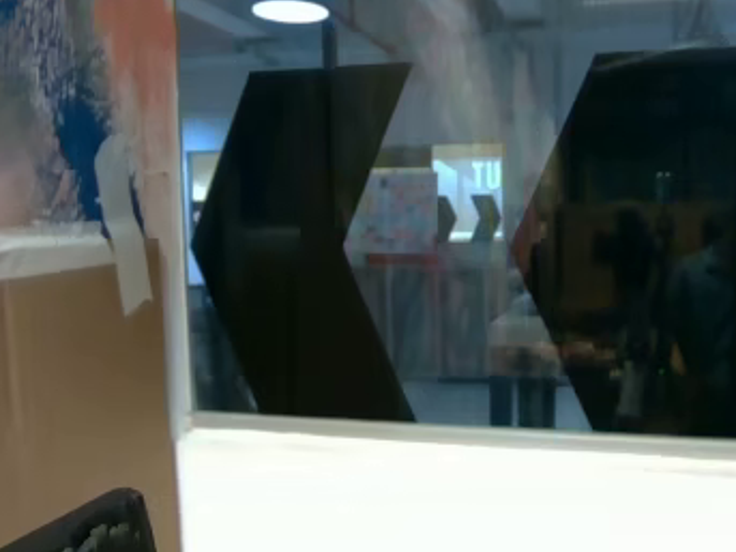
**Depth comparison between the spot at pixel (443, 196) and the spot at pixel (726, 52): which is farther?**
spot at pixel (443, 196)

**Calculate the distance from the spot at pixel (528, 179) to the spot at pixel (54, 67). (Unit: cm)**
49.2

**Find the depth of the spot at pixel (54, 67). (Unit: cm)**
73.7

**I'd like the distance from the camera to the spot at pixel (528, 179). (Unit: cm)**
76.1

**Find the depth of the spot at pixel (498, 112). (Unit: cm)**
76.7

